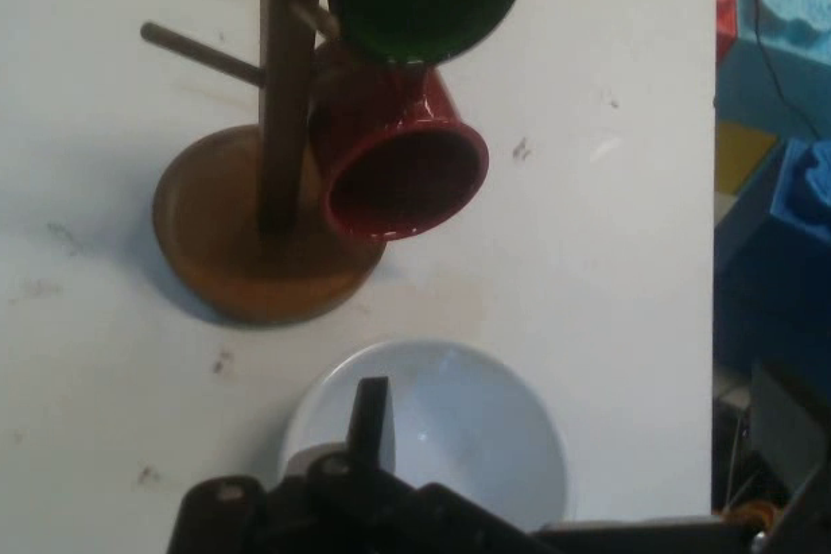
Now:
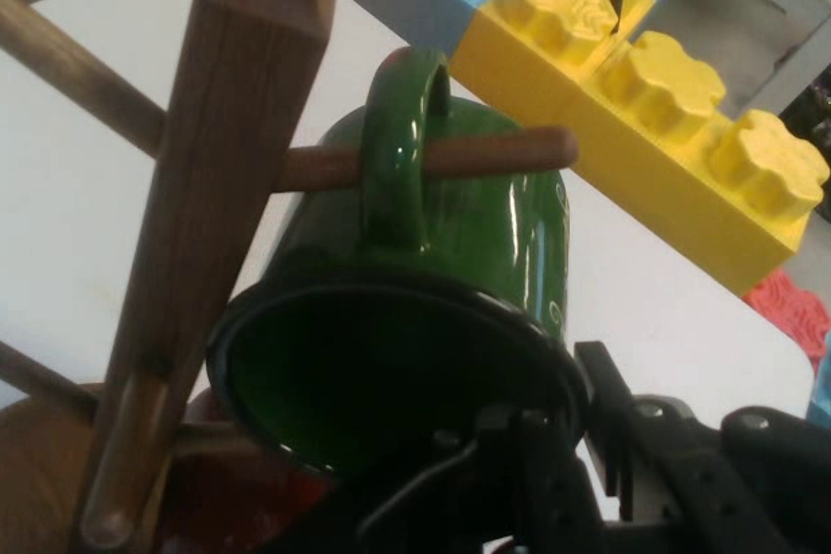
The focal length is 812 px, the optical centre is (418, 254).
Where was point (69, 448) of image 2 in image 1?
[222, 172]
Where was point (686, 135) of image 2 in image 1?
out of view
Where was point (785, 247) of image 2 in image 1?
out of view
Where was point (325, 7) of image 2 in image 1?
out of view
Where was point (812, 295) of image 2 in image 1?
out of view
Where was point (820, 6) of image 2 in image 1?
out of view
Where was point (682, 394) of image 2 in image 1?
[618, 27]
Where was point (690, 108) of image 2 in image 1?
out of view
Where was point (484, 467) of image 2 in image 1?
out of view
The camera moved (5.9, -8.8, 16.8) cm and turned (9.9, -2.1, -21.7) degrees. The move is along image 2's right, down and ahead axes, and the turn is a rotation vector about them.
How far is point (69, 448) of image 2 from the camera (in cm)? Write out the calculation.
Same point in image 1: (222, 172)
Lens distortion: small
Corrected for the turn = (222, 172) rotated by (-9.9, 2.1, 21.7) degrees = (272, 249)
Disparity in x = 272 - 69 = 203 px
Pixels from centre = 272 - 418 = -146 px
Depth = (focal length * move right - pixels from centre * move ahead) / disparity = (812 * 5.9 - (-146) * 16.8) / 203 = (4790.8 - (-2452.8)) / 203 = 7243.6 / 203 = 35.7 cm
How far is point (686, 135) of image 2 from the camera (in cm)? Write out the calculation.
Same point in image 1: out of view, so can't triangulate
Depth by eye ≈ 90.7 cm
